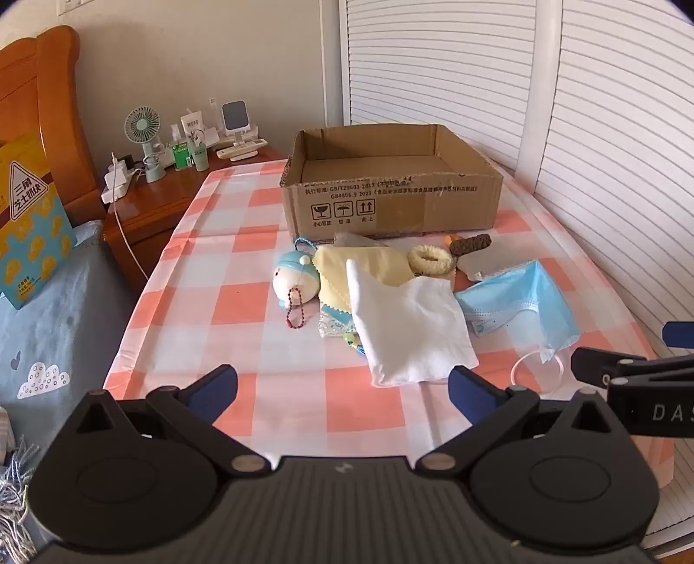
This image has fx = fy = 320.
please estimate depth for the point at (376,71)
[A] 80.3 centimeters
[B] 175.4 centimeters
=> A
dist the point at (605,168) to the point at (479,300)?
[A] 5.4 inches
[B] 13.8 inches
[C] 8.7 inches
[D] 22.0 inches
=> B
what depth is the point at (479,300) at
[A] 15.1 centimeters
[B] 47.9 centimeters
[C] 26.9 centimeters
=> C
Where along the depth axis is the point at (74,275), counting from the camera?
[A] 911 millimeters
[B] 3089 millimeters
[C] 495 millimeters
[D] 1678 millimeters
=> C
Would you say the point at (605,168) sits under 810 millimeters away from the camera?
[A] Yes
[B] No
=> A
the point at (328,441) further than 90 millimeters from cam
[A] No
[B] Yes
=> B
